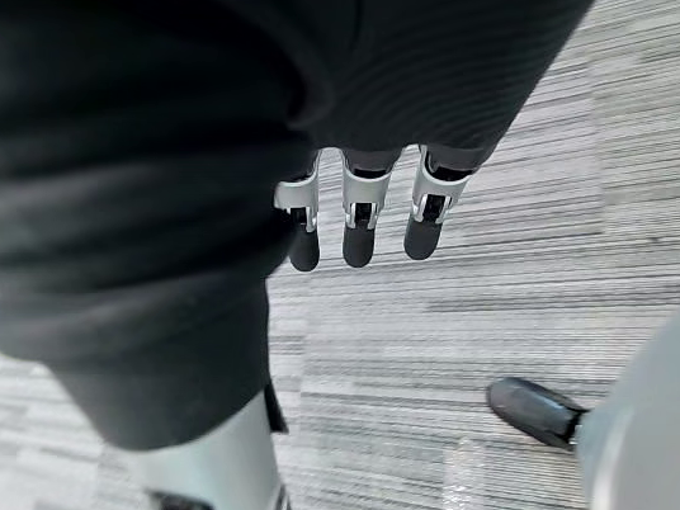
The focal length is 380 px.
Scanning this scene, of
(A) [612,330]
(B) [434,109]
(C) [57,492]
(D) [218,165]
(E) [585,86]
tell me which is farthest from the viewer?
(C) [57,492]

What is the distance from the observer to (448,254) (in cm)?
63.5

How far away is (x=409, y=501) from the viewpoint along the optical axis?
0.553 meters

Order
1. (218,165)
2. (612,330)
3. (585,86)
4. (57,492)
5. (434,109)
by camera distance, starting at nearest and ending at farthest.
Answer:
(218,165) < (434,109) < (612,330) < (585,86) < (57,492)

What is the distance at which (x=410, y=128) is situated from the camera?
0.262ft

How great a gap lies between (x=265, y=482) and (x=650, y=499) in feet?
0.689

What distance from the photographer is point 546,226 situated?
585 mm

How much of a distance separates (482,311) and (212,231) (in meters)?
0.591

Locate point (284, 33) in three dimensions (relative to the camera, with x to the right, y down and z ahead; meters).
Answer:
(-0.006, -0.026, 0.047)

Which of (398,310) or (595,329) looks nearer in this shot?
(595,329)

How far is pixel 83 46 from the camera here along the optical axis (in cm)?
3.7

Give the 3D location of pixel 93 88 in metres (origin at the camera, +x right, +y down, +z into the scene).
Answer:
(-0.024, -0.016, 0.039)

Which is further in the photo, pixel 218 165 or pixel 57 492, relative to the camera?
pixel 57 492

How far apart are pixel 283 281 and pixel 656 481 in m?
0.645

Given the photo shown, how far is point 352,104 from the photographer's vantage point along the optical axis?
0.224ft

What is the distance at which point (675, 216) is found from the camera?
52.2 centimetres

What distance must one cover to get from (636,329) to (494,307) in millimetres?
174

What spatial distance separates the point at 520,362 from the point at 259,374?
0.569m

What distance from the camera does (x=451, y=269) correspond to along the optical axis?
0.626m

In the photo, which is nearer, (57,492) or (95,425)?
(95,425)

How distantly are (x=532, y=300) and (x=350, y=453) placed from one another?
37.4cm

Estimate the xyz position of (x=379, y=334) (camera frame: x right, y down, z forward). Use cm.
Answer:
(6.8, 13.6, 64.6)

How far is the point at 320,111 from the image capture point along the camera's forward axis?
0.063 m
